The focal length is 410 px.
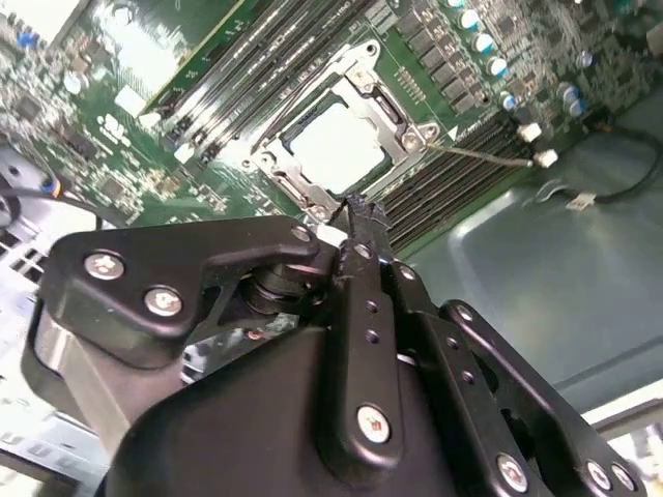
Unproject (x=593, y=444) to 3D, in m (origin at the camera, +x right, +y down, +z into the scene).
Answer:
(0.056, 0.042, 0.086)

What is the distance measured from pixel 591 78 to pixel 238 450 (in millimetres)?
253

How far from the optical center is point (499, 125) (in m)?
0.230

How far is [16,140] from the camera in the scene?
0.770 feet

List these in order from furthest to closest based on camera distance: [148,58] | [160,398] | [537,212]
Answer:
[537,212], [148,58], [160,398]

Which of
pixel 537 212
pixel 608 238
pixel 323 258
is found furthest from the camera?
pixel 537 212

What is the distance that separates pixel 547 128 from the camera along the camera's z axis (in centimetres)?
23.4

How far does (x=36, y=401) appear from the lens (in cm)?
23.6

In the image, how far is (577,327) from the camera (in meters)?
0.171

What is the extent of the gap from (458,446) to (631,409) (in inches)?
4.09

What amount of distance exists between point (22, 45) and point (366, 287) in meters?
0.228

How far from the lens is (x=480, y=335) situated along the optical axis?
0.109m

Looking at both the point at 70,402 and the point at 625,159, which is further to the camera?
the point at 625,159

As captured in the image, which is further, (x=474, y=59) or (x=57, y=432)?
(x=57, y=432)

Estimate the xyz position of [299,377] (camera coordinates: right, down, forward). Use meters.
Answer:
(-0.005, 0.023, 0.073)

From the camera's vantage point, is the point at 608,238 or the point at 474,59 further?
the point at 474,59

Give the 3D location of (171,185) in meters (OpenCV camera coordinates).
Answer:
(-0.096, -0.037, 0.250)

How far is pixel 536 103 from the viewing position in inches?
8.87

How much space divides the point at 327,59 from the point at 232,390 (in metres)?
0.190

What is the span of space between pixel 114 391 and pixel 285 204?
0.202 metres

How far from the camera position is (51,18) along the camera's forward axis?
19.4 centimetres

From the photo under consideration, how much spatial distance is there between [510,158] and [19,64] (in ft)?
0.896

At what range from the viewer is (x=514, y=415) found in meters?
0.097
